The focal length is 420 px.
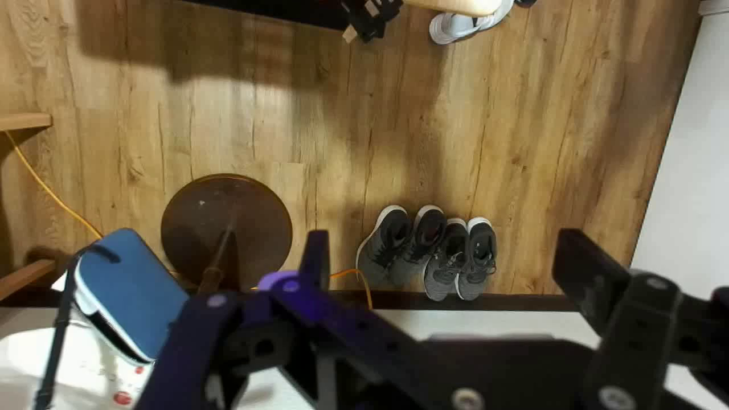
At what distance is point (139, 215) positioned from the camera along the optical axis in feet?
4.287

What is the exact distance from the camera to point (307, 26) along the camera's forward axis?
122.6 centimetres

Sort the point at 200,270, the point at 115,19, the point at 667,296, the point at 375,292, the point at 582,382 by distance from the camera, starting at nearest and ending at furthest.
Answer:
the point at 582,382
the point at 667,296
the point at 115,19
the point at 200,270
the point at 375,292

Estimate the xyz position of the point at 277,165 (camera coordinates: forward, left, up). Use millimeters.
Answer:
(1330, 285, 127)

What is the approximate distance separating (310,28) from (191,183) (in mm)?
596

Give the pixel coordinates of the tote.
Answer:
(63, 370)

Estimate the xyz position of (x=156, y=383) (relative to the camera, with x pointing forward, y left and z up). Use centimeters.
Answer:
(8.1, 4.1, -3.5)

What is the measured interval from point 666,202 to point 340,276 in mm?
1176

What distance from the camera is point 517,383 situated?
0.083 meters

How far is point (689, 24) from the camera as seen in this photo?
139.7 centimetres

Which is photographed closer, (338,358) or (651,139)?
(338,358)

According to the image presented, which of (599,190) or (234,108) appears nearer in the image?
(234,108)

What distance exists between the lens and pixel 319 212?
139.2 cm

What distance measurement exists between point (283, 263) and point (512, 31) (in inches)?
41.71

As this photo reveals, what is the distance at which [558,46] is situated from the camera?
4.441ft

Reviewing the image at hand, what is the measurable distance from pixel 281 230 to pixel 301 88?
456 millimetres

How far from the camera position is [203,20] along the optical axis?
116.8 cm

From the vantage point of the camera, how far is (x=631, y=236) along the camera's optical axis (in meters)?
1.578
